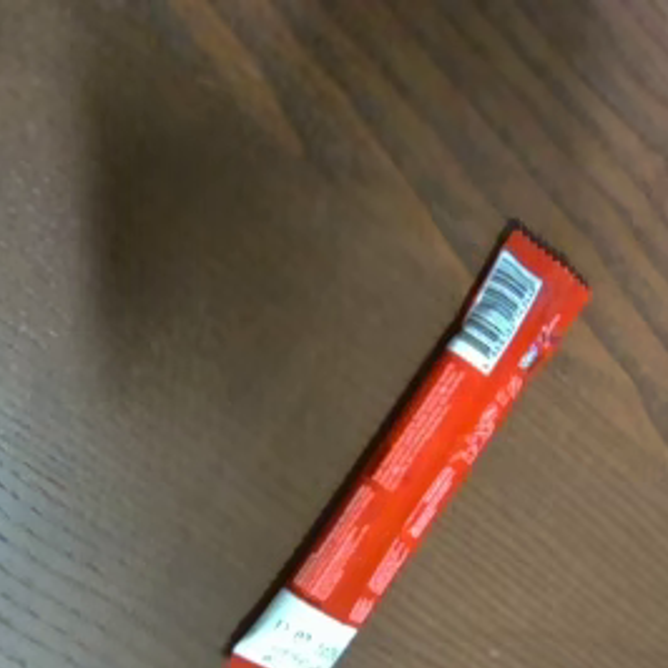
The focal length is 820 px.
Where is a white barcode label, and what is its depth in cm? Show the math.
Location: (508, 297)
Edges: (470, 363), (522, 268)
Size in pixels = sqrt((522 - 470)^2 + (363 - 268)^2) = 108 px
Physical size: about 3.1 cm
Distance from the camera = focal length * physical size / size in pixels = 820 * 3.1 / 108 = 23.5 cm
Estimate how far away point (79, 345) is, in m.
0.219
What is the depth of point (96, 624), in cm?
23.8
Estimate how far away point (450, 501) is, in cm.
25.3
